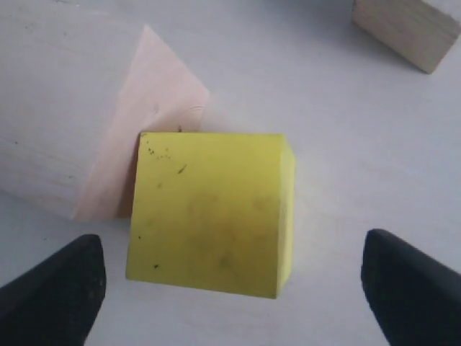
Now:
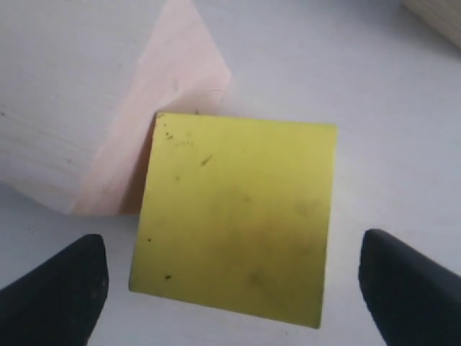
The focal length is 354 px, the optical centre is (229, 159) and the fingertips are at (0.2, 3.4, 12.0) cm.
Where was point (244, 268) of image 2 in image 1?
[214, 255]
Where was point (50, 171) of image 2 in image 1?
[56, 186]
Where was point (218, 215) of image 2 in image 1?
[193, 213]
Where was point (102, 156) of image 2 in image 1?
[96, 171]
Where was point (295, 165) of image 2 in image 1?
[251, 168]
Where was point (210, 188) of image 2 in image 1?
[186, 192]
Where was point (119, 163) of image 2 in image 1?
[111, 176]
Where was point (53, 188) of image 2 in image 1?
[59, 199]
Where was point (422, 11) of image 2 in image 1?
[369, 29]
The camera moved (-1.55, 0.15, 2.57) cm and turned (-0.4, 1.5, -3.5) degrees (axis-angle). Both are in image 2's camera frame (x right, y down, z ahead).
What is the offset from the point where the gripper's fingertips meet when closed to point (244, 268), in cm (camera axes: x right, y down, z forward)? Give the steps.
In image 1: (214, 255)
Lens distortion: small
With the camera's turn undone = (214, 255) rotated by (0.4, -1.5, 3.5) degrees = (199, 251)
Shift in x = 199 - 244 = -45 px
Pixels from centre = 199 - 229 = -30 px
Depth = (focal length · move right - pixels from centre · move ahead) / shift = (354 · (-1.55) - (-30) · 2.57) / (-45) = (-548.7 - (-77.1)) / (-45) = -471.6 / (-45) = 10.5 cm
Right of the camera = (x - centre x) · depth / focal length = (244 - 229) · 10.5 / 354 = 0.4 cm
Down from the camera = (y - centre y) · depth / focal length = (268 - 159) · 10.5 / 354 = 3.2 cm
From the fingertips = (right, down, depth) - fingertips = (0.4, 3.2, 10.5) - (0.2, 3.4, 12.0) = (0.2, -0.2, -1.5) cm
Would the fingertips close on that exact spot? yes
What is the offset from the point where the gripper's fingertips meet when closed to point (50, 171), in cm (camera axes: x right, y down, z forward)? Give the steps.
In image 1: (56, 186)
Lens distortion: small
With the camera's turn undone = (56, 186) rotated by (0.4, -1.5, 3.5) degrees = (43, 173)
Shift in x = 43 - 50 = -7 px, too small to triangulate
Estimated depth ≈ 10.5 cm
Right of the camera = (x - centre x) · depth / focal length = (50 - 229) · 10.5 / 354 = -5.3 cm
Down from the camera = (y - centre y) · depth / focal length = (171 - 159) · 10.5 / 354 = 0.4 cm
From the fingertips = (right, down, depth) - fingertips = (-5.3, 0.4, 10.5) - (0.2, 3.4, 12.0) = (-5.5, -3.0, -1.5) cm
Would the fingertips close on that exact spot? no
